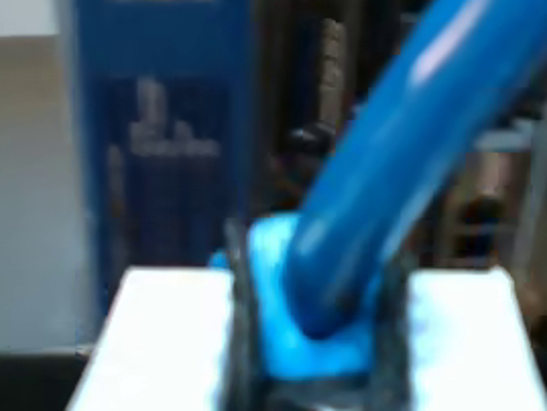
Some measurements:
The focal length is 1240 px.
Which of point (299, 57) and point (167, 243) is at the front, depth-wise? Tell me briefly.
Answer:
Should be point (299, 57).
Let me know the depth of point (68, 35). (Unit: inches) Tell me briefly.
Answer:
13 in or so.
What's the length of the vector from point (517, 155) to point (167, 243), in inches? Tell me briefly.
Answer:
Just about 4 in.
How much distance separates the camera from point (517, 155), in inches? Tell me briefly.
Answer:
14 in from the camera.
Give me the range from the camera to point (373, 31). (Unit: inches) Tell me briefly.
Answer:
It's 12 in away.
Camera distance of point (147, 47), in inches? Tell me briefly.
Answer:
13 in, roughly.
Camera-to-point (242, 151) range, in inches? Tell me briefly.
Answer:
The camera is 13 in from point (242, 151).
